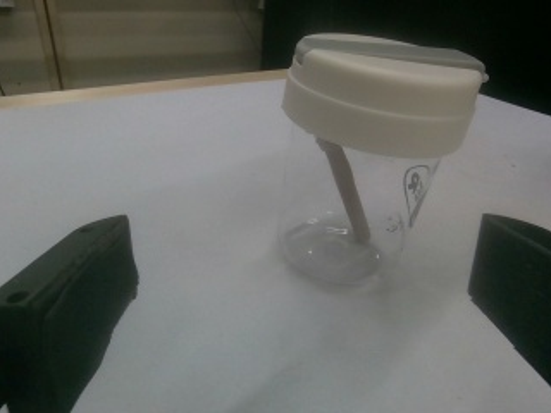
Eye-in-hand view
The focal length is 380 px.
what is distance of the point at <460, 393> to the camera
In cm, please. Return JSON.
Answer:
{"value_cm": 16.5}
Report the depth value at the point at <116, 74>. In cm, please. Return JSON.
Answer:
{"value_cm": 148.5}
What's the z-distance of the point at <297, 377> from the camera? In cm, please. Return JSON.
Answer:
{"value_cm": 16.1}
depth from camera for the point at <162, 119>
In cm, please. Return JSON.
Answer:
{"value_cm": 36.7}
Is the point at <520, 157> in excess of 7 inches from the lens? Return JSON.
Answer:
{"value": true}
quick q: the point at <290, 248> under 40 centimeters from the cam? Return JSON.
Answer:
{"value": true}
